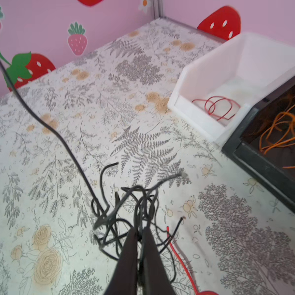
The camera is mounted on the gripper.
Taken left-right from the claw, the black bin at pixel column 289, row 179 is located 17 centimetres right.
